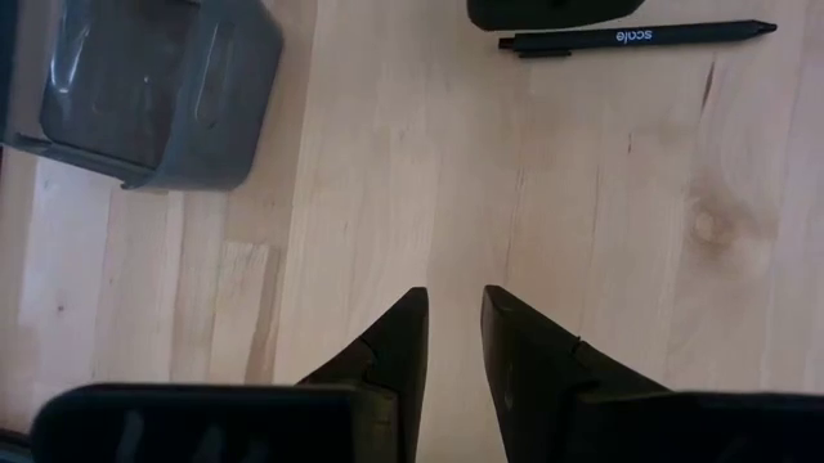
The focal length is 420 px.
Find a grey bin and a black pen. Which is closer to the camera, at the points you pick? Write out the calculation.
Grey bin: at (138, 76), depth ≈ 29.0 cm
Black pen: at (547, 44), depth ≈ 23.7 cm
Compare the depths: 23.7 < 29.0
Closer: black pen
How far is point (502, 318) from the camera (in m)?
0.084
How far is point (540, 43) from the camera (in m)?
0.238
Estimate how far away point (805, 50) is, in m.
0.220
